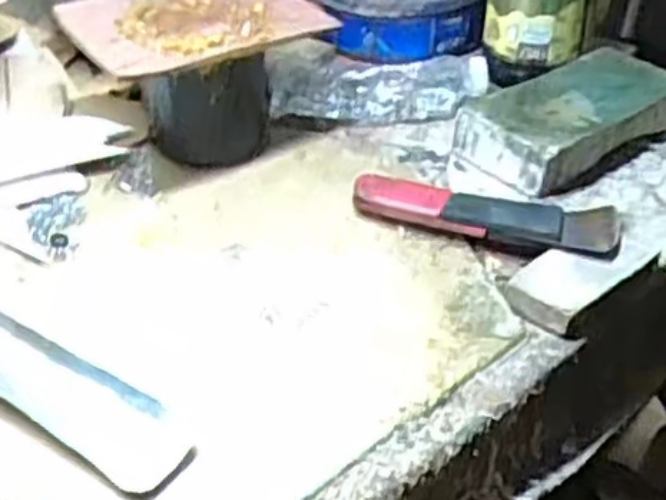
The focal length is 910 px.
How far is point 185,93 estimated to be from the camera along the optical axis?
0.667 m

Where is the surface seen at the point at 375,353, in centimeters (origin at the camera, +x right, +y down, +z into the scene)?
(2.6, 6.2, 54.3)

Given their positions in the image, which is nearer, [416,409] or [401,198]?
[416,409]

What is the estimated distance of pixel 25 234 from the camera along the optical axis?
623 millimetres

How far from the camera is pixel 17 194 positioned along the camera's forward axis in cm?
65.8

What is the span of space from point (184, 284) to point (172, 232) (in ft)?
0.199

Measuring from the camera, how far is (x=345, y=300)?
1.878 ft

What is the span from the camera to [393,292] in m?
0.586

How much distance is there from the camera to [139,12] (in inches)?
27.27

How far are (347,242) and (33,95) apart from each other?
295 millimetres

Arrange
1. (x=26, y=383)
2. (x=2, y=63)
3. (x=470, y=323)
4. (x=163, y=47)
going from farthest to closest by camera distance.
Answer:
(x=2, y=63) > (x=163, y=47) > (x=470, y=323) > (x=26, y=383)

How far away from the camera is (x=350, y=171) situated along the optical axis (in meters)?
0.699

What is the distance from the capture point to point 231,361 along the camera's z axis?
0.531 metres

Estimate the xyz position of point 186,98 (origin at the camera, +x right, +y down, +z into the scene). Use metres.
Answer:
(-0.107, -0.111, 0.668)

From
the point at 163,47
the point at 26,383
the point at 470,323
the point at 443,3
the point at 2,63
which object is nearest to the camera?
the point at 26,383

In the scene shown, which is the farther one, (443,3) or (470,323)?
(443,3)

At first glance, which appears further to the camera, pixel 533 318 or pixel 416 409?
pixel 533 318

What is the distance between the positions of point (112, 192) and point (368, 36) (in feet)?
0.995

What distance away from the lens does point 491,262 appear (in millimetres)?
618

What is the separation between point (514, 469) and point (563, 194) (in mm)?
236

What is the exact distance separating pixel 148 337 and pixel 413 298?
16.9 cm

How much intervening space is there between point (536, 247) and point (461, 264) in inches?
1.96

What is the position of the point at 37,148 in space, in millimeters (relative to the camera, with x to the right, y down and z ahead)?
(-226, -78, 695)
